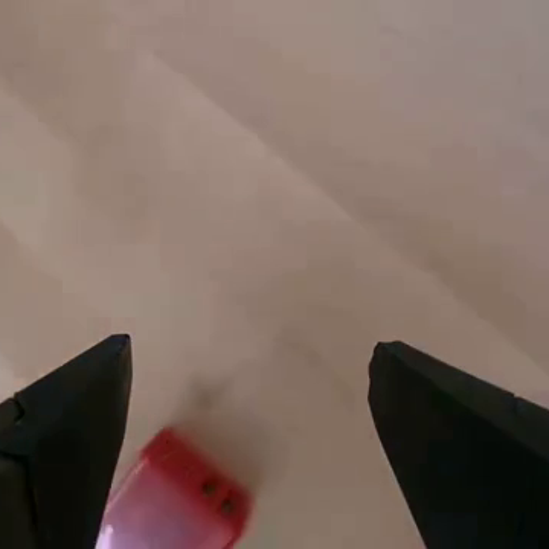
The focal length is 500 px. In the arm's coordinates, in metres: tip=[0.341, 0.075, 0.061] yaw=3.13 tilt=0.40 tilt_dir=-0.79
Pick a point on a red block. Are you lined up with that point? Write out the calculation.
Red block: at (180, 504)
Spot straight below the gripper: (295, 306)
Gap right in the image: about -0.034 m
Gap up in the image: about -0.065 m
Image right, in the arm's axes = (cos(yaw), sin(yaw)) = (cos(3.13), sin(3.13)) = (-1.000, 0.012)
Image up, in the arm's axes = (-sin(yaw), cos(yaw)) = (-0.012, -1.000)
Move = gap right * image right + gap up * image up = -0.034 * (-1.000, 0.012) + (-0.065) * (-0.012, -1.000) = (0.035, 0.065) m
New position = tip + move = (0.341, 0.075) + (0.035, 0.065) = (0.376, 0.140) m
Distance to move = sqrt(0.035^2 + 0.065^2) = 0.074 m
Lined up (within 0.02 m)? 0.074 >= 0.02, so no
